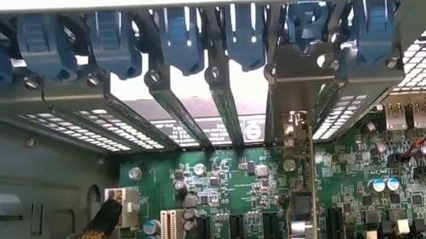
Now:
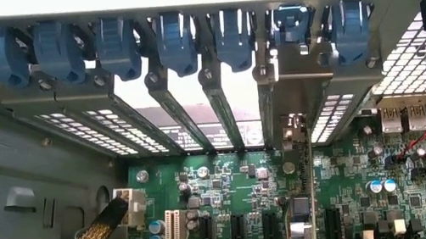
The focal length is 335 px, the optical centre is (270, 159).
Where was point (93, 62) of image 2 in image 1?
[86, 57]
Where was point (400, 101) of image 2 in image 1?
[406, 97]
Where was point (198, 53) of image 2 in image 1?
[205, 49]
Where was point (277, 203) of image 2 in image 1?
[277, 202]
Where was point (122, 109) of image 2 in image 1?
[118, 109]
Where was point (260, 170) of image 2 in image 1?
[260, 168]
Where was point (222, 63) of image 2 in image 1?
[231, 61]
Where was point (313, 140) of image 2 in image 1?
[315, 137]
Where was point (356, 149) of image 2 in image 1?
[359, 146]
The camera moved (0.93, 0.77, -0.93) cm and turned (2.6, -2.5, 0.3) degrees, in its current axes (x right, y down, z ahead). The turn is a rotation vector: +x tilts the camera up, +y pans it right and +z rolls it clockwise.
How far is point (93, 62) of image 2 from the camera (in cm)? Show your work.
In image 1: (86, 57)
Lens distortion: small
With the camera's turn undone = (86, 57) rotated by (-2.6, 2.5, -0.3) degrees = (106, 76)
Shift in y = 76 - 62 = 14 px
Pixels from centre = 76 - 159 = -83 px
Depth = (focal length * move down - pixels from centre * move ahead) / shift = (335 * 0.77 - (-83) * (-0.93)) / 14 = (257.95 - 77.19) / 14 = 180.76 / 14 = 12.9 cm
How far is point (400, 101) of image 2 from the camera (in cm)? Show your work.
In image 1: (406, 97)
Lens distortion: small
With the camera's turn undone = (406, 97) rotated by (-2.6, 2.5, -0.3) degrees = (422, 111)
Shift in x = 422 - 400 = 22 px
Pixels from centre = 422 - 270 = 152 px
Depth = (focal length * move right - pixels from centre * move ahead) / shift = (335 * 0.93 - 152 * (-0.93)) / 22 = (311.55 - (-141.36)) / 22 = 452.91 / 22 = 20.6 cm
